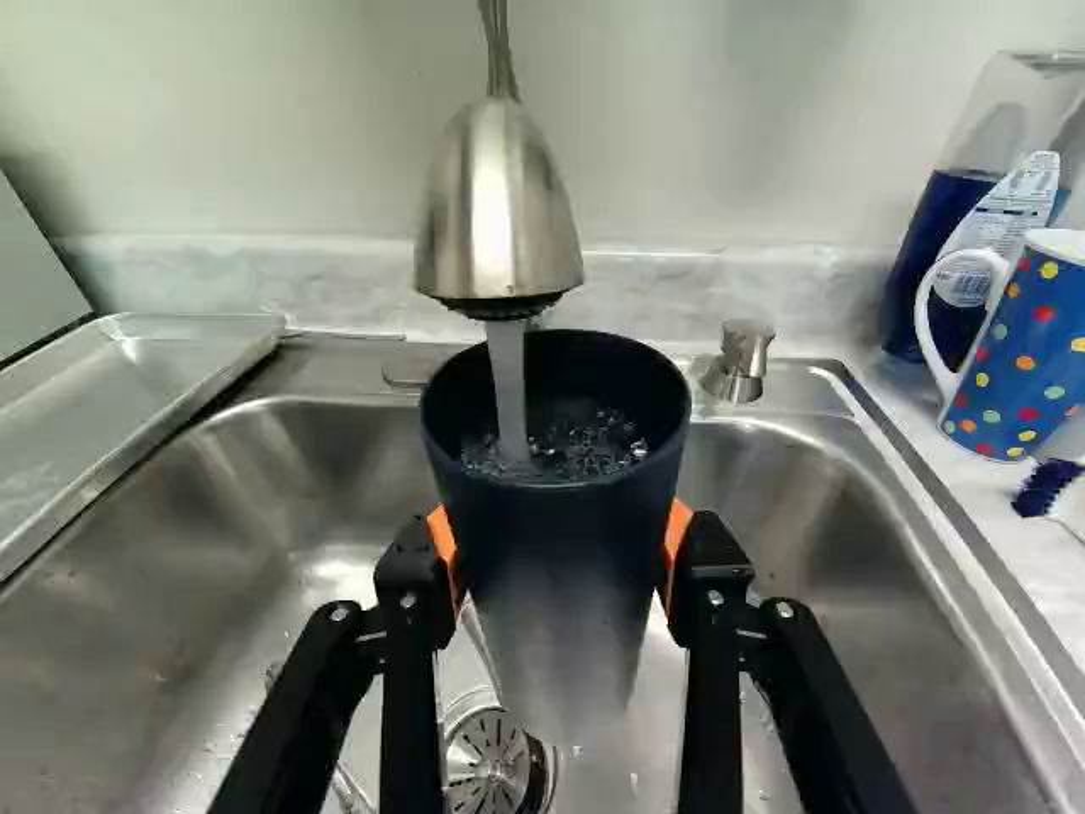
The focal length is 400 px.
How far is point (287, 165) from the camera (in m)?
0.38
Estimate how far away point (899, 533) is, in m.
0.25
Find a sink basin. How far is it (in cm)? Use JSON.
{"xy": [222, 509], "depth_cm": 34.5}
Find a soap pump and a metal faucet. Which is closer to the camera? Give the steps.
Soap pump: at (738, 360), depth ≈ 33.2 cm
Metal faucet: at (497, 212), depth ≈ 11.0 cm
Compare the depths: 11.0 < 33.2
Closer to the camera: metal faucet
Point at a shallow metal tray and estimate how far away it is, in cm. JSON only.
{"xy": [146, 397], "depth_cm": 36.2}
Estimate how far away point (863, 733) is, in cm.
8.6
